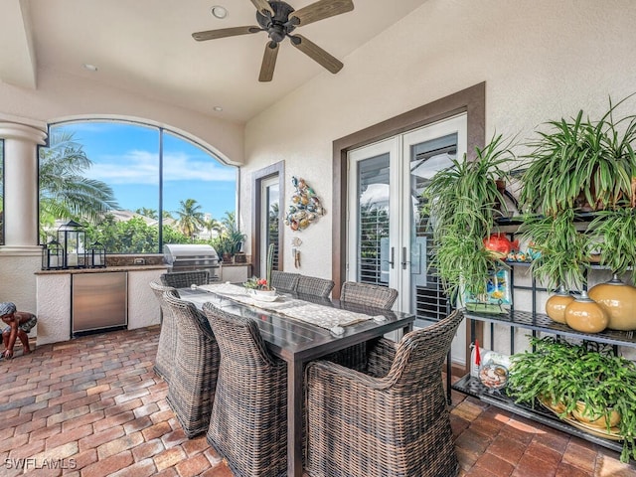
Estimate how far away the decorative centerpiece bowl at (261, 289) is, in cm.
236.1
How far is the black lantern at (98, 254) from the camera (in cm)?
409.0
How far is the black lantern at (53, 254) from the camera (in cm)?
372.7
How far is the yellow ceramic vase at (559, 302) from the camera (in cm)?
183.8
